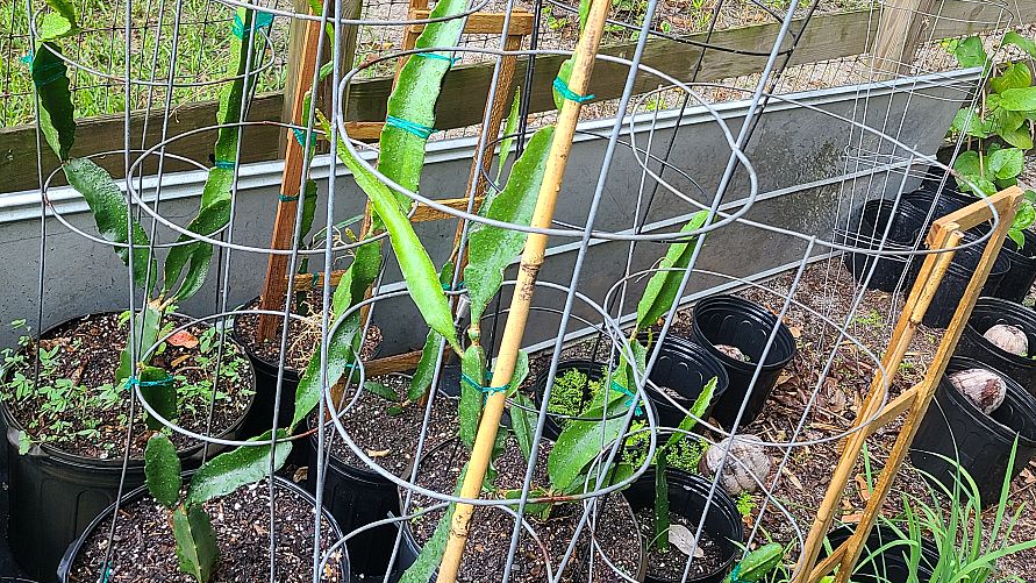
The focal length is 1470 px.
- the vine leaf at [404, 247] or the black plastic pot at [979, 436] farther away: The black plastic pot.
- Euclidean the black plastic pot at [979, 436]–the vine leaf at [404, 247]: 1.63 m.
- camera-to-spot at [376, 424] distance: 2.27 m.
